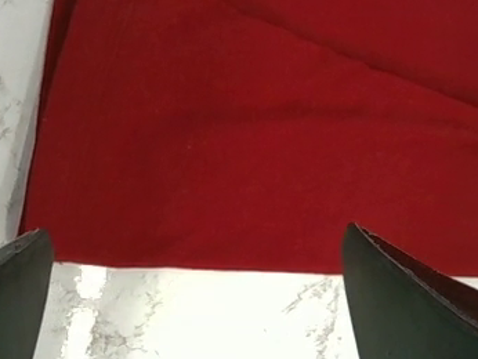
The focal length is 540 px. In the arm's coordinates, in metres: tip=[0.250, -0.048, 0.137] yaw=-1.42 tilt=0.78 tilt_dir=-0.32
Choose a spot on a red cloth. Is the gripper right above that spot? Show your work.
Red cloth: at (312, 36)
Where the gripper would land: (88, 164)
Gap right in the image ≈ 0.128 m
Gap up in the image ≈ 0.063 m
Image right, in the arm's axes = (cos(yaw), sin(yaw)) = (cos(-1.42), sin(-1.42)) = (0.150, -0.989)
Image up, in the arm's axes = (-sin(yaw), cos(yaw)) = (0.989, 0.150)
Move = gap right * image right + gap up * image up = 0.128 * (0.150, -0.989) + 0.063 * (0.989, 0.150) = (0.082, -0.117) m
Target = tip + move = (0.250, -0.048) + (0.082, -0.117) = (0.332, -0.165) m
Distance to move = sqrt(0.082^2 + (-0.117)^2) = 0.143 m
Lined up (within 0.02 m)? 0.143 >= 0.02, so no
